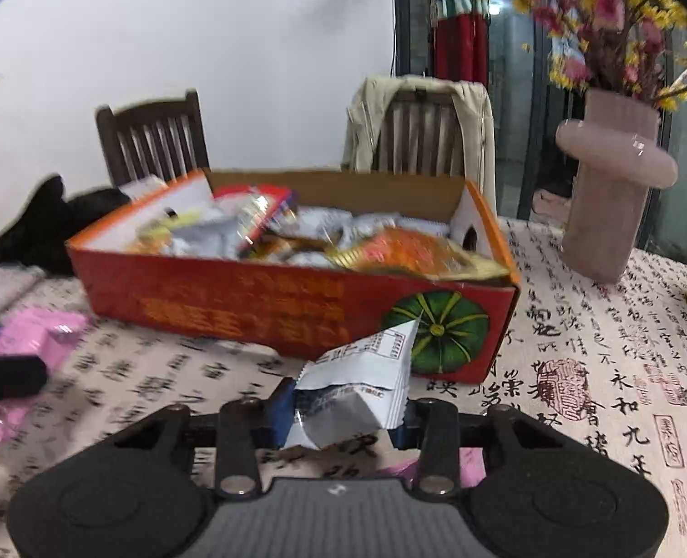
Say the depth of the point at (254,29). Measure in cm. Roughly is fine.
Roughly 118 cm.

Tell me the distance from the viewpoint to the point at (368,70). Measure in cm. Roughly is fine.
Depth: 144 cm.

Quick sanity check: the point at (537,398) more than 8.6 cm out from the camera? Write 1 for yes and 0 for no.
1

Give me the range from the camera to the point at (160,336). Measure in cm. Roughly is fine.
Roughly 22 cm from the viewpoint.

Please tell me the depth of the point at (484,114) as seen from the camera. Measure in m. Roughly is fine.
It's roughly 0.94 m from the lens.

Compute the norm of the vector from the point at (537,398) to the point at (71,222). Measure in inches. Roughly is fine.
Around 22 in.

